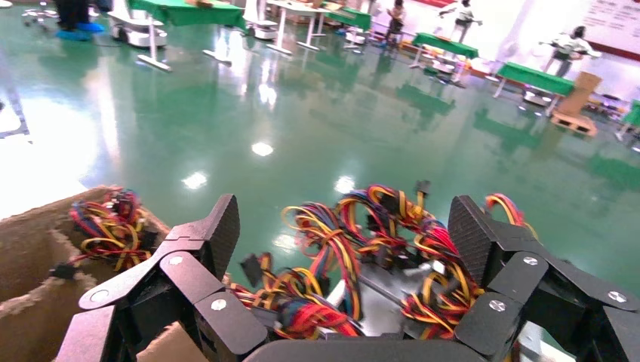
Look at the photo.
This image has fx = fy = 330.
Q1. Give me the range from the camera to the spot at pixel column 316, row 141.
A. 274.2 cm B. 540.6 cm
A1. A

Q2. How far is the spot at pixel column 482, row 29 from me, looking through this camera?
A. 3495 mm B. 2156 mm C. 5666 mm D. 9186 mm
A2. C

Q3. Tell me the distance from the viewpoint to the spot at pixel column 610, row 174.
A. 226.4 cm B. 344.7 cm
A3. B

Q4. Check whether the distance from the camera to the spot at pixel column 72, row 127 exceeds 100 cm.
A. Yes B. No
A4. A

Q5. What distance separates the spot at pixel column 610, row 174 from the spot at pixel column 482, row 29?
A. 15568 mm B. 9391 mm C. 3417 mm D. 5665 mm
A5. C

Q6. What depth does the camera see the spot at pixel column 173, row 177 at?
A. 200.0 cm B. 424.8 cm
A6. A

